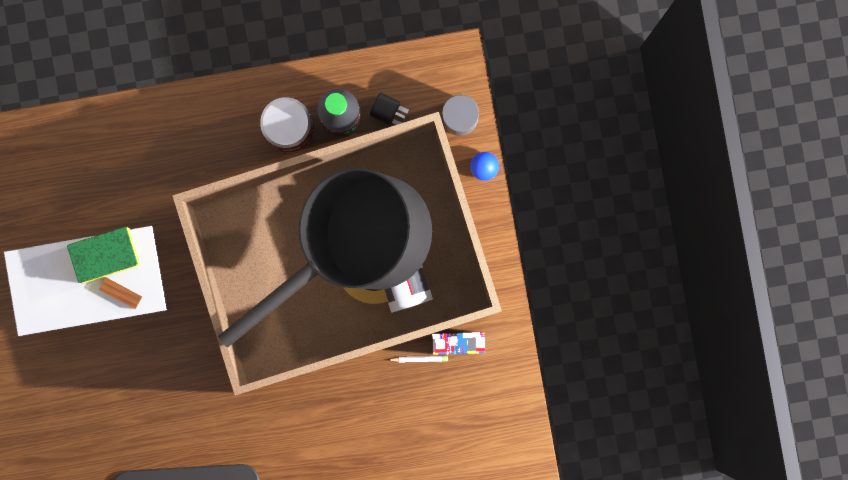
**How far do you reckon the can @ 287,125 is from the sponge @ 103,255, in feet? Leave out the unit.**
1.1

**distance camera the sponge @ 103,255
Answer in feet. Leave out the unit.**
11.7

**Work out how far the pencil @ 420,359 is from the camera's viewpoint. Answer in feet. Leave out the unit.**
12.3

